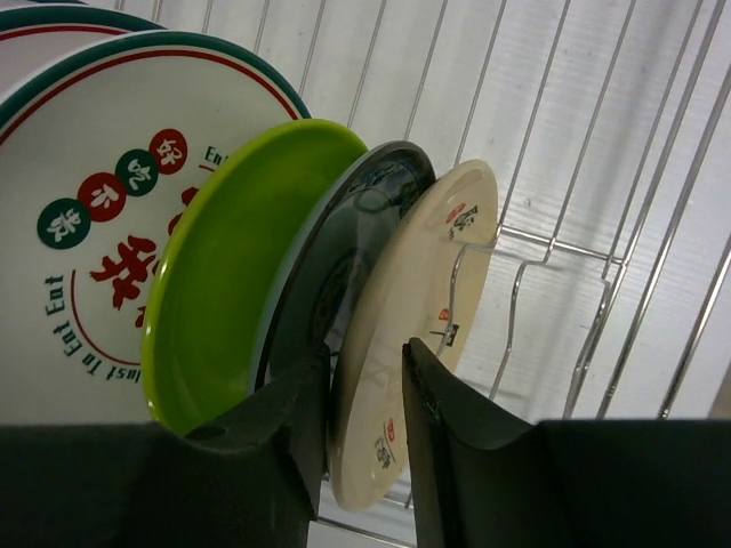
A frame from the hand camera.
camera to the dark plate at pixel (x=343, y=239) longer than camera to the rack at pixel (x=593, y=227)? No
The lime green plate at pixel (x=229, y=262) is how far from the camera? Approx. 15.3 centimeters
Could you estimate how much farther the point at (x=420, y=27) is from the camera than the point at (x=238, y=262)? Approx. 9.3 centimeters
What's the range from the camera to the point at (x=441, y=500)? Approx. 6.7 centimeters
